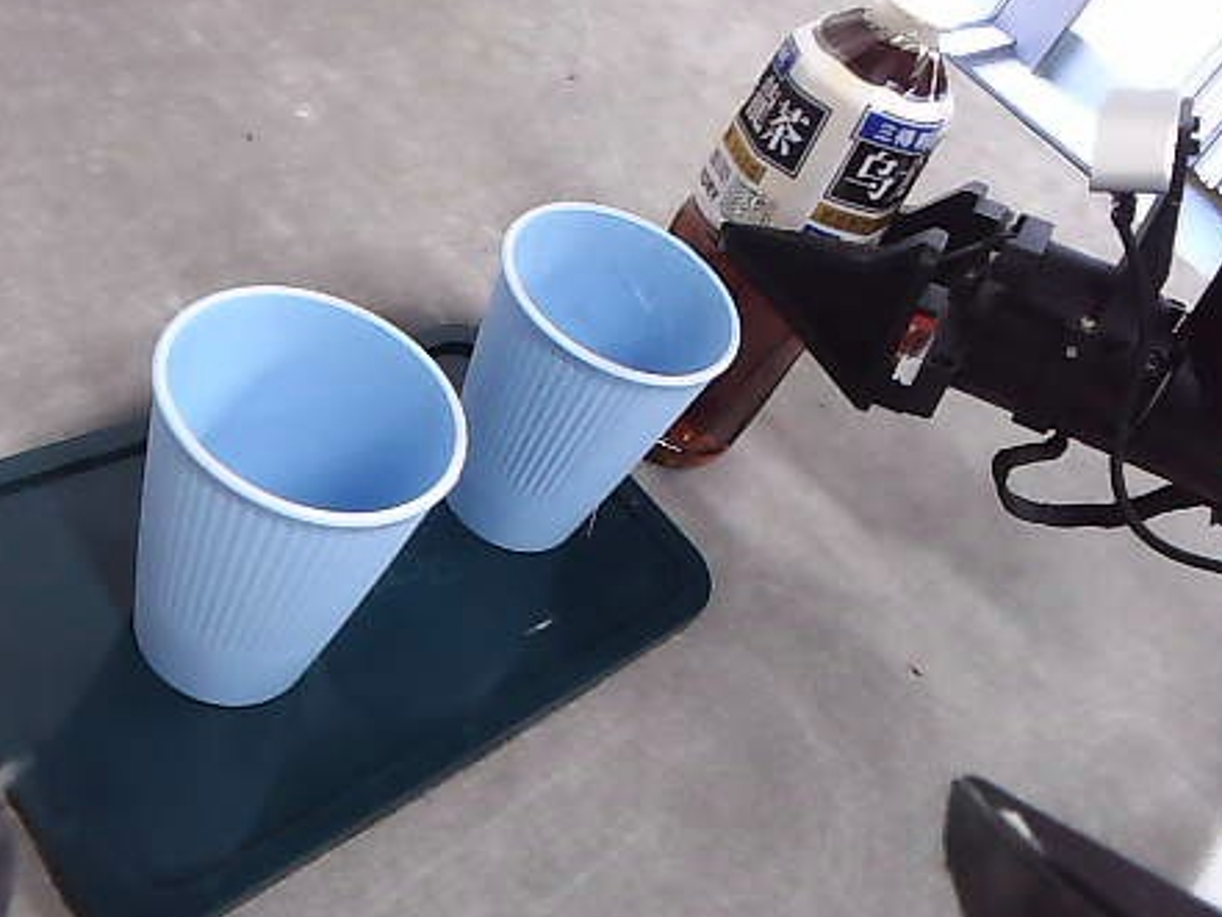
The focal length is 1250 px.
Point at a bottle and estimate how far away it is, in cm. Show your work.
Pixel: (824, 156)
Edges: (717, 147), (860, 243)
Span in the image = √((860 - 717)² + (243 - 147)²) = 172 px
Real span ≈ 6.0 cm
Depth = focal length · real span / span in the image = 1250 · 6.0 / 172 = 43.6 cm
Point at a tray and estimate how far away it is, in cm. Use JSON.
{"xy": [164, 807], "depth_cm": 35.2}
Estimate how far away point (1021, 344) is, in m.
0.41
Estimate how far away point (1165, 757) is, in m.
0.52
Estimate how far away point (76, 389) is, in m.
0.43
